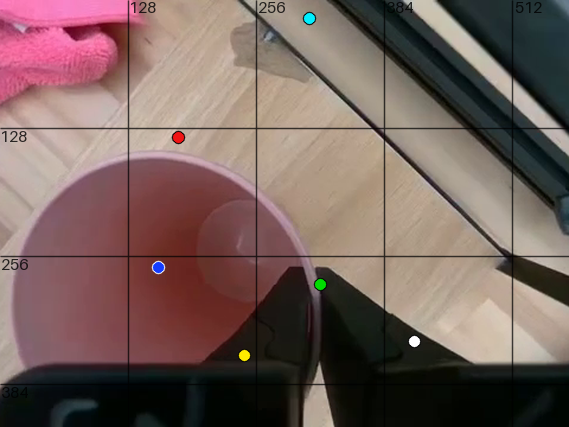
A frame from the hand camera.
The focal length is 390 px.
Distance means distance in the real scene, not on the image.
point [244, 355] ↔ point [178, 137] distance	16.0 cm
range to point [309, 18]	23.0 cm
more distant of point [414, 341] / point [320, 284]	Point [320, 284]
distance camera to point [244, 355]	6.0 cm
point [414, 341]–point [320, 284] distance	3.1 cm
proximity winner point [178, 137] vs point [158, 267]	Point [158, 267]
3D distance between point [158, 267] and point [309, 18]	17.1 cm
